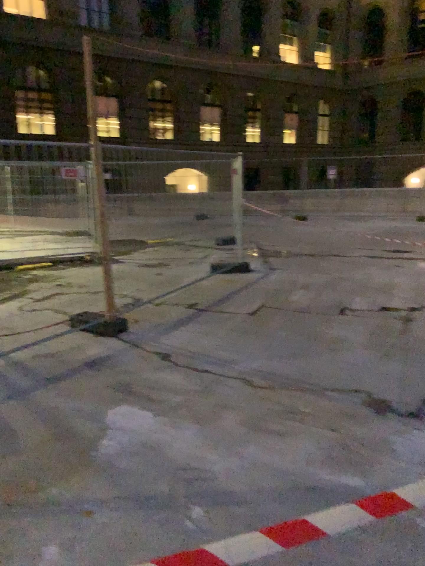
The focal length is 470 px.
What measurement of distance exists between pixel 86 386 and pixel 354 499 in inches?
86.9

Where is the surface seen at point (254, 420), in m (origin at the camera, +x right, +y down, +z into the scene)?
(0.29, 0.96, 3.16)

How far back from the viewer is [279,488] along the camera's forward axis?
244 cm

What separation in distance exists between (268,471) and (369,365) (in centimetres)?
175

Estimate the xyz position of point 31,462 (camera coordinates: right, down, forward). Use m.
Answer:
(-1.06, 1.09, 2.75)

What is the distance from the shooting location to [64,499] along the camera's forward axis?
2.41m

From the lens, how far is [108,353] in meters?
4.37

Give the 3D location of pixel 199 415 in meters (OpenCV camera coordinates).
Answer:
(-0.09, 0.96, 3.24)

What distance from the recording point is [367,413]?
10.4 feet

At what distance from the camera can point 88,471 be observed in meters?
2.65

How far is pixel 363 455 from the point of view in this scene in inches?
106

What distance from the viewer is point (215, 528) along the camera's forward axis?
86.0 inches

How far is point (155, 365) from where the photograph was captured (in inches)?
163

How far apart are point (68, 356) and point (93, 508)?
2166mm

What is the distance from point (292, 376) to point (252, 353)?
577mm

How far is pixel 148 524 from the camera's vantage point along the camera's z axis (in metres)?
2.22

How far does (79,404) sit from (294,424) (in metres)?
1.55
